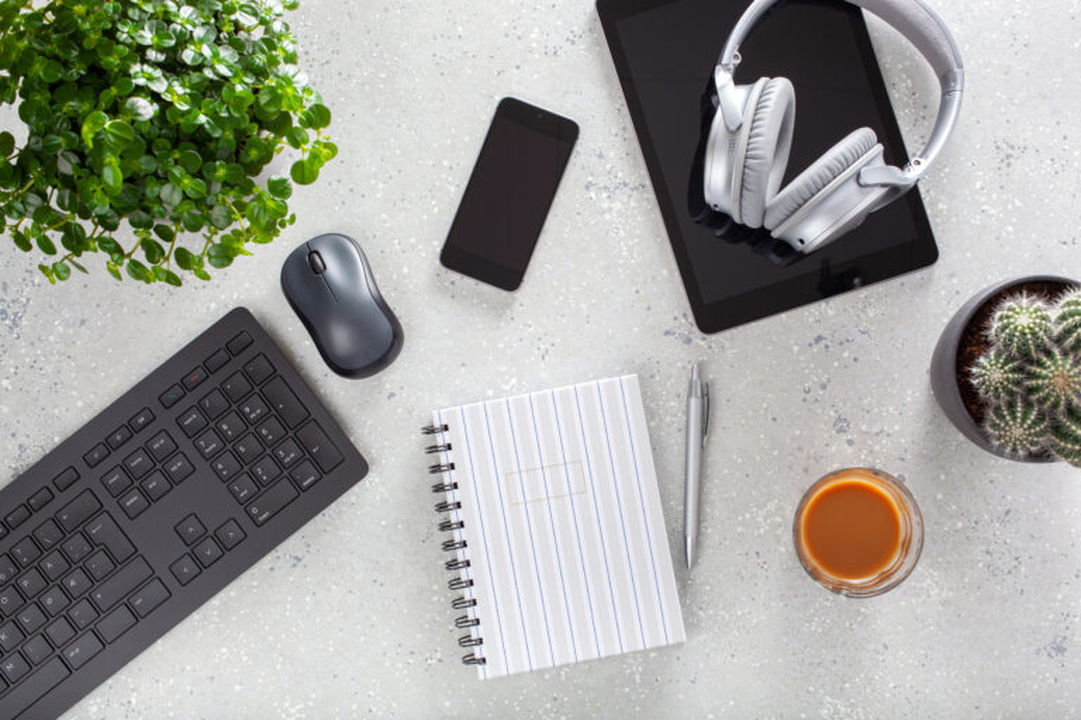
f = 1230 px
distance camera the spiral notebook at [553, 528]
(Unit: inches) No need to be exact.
About 34 inches

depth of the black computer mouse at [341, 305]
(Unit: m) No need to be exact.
About 0.84 metres

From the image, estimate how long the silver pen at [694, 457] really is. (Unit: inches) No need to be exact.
About 6 inches

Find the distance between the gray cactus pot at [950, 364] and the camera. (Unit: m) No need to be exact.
About 0.80 metres

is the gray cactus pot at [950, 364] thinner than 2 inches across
No

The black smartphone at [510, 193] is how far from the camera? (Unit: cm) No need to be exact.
About 87 centimetres

